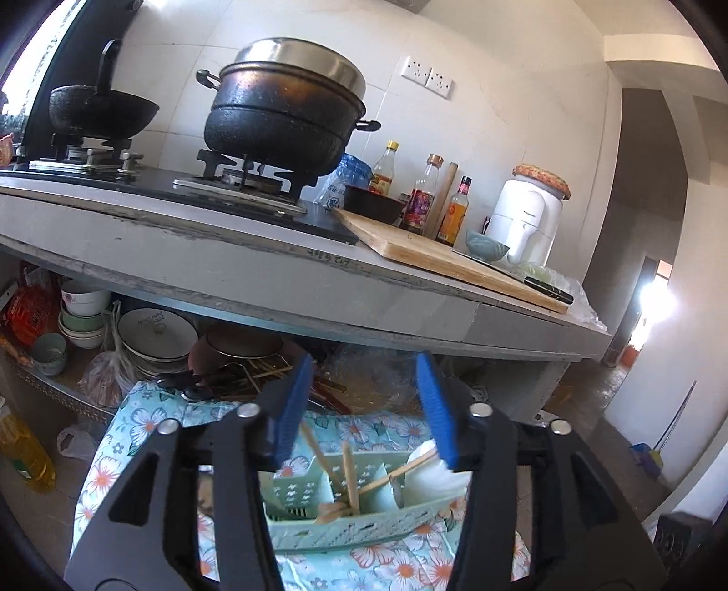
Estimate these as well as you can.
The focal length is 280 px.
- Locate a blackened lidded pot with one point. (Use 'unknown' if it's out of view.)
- (286, 118)
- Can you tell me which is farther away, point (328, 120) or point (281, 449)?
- point (328, 120)
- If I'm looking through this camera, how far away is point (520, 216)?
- 0.692 m
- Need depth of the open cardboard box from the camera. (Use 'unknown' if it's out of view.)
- unknown
